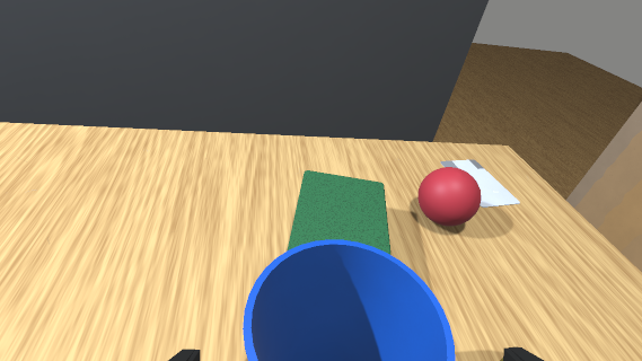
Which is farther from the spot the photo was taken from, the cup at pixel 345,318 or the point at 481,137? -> The point at 481,137
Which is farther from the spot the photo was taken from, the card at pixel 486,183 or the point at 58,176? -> The card at pixel 486,183
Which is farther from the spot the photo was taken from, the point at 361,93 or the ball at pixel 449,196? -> The point at 361,93
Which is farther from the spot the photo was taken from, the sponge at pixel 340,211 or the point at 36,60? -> The point at 36,60
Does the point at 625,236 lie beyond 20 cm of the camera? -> Yes
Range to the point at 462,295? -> Roughly 27.5 cm
